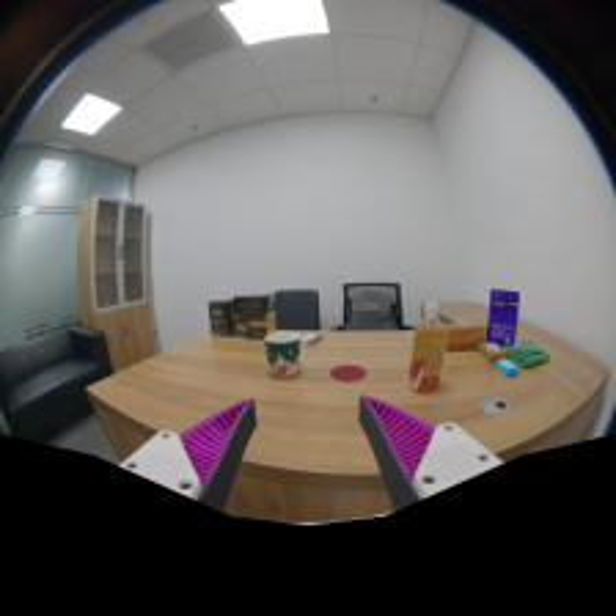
(1) How far does the small white-and-green cup-like container near x=284, y=353 lie from the point of view of this shot (cm)?
Solution: 55.6 centimetres
(2) Which has the larger depth value, pixel x=202, y=446 or the purple box near x=504, y=317?
Solution: The purple box near x=504, y=317
(3) From this vantage point, how far off is pixel x=323, y=364 (cm)?
Solution: 64.8 centimetres
(4) Could you tell me how far apart the small white-and-green cup-like container near x=284, y=353 and the purple box near x=504, y=317 really are (cm)?
Solution: 70.8 centimetres
(5) How far back from the lens is pixel x=276, y=196 (cm)?
Solution: 202.6 centimetres
